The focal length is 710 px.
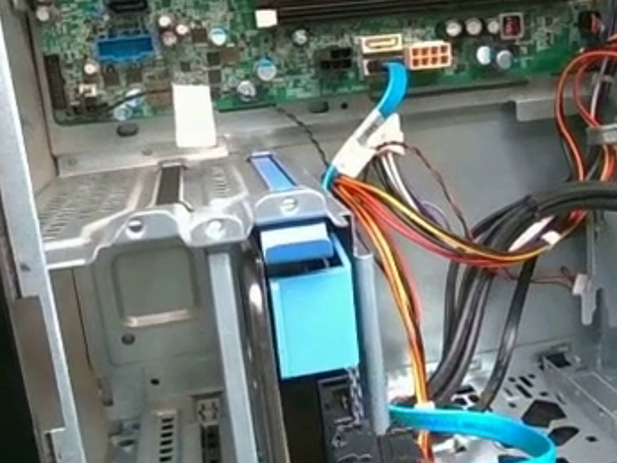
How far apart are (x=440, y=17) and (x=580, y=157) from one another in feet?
0.29

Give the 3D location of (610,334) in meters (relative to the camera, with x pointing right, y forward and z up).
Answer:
(0.154, 0.358, -0.052)

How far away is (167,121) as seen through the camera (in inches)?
12.12

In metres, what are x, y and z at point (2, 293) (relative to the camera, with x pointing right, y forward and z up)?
(-0.064, 0.151, -0.013)

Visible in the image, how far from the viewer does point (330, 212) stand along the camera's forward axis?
0.18m

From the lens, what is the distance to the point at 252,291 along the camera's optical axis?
18.7 centimetres

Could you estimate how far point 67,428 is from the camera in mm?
166

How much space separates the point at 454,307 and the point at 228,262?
149mm

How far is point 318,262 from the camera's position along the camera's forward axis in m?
0.19

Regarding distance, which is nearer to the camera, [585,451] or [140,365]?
[585,451]

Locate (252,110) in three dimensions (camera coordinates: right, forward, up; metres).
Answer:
(-0.025, 0.312, 0.054)

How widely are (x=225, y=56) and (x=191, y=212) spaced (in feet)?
0.45

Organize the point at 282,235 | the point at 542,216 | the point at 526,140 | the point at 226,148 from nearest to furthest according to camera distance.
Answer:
the point at 282,235
the point at 542,216
the point at 226,148
the point at 526,140

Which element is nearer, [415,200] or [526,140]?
[415,200]

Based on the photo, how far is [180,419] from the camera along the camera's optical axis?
1.057 feet

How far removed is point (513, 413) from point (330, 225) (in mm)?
191

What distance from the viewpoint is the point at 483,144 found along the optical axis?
1.118ft

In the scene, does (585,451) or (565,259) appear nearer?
(585,451)

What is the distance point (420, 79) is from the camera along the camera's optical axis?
313 mm

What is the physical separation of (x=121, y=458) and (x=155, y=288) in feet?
0.25

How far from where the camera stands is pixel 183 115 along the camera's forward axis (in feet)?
0.81

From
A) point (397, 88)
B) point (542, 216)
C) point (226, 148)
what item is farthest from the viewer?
point (226, 148)

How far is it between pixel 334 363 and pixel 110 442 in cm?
17.7
